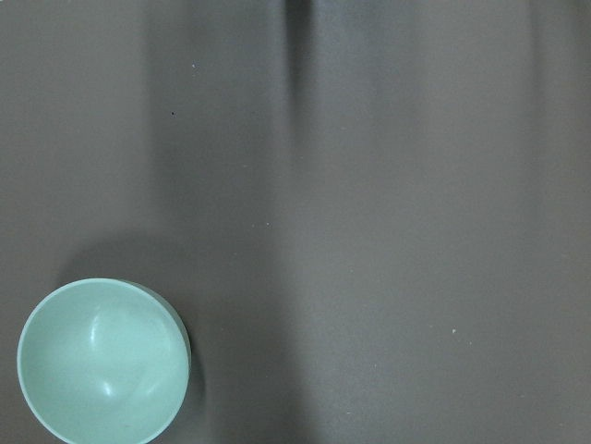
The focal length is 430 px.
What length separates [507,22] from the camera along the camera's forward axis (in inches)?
13.65

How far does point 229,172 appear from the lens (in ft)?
1.20

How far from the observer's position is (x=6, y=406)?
384mm

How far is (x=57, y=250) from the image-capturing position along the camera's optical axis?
0.38 meters

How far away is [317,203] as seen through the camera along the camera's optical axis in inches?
14.23

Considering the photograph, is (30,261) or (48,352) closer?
(48,352)

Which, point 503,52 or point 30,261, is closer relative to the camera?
point 503,52

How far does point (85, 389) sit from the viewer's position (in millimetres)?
356

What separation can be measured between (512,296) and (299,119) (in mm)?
231

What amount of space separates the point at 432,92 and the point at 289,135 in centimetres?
12.3

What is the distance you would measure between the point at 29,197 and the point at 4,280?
78 mm

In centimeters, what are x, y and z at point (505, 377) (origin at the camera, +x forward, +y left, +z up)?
(35.8, -17.6, -13.2)

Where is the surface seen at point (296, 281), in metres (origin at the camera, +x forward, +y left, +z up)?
(0.365, 0.000, -0.052)

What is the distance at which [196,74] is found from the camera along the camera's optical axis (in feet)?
1.19

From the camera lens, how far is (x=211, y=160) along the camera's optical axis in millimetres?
365

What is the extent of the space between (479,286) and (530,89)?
0.17 meters

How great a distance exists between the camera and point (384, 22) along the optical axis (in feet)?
1.16

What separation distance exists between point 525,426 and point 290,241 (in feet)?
0.83

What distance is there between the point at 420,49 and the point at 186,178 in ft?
0.73

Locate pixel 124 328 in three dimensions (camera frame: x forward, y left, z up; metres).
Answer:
(0.368, 0.148, -0.093)

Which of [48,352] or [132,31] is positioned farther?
[132,31]
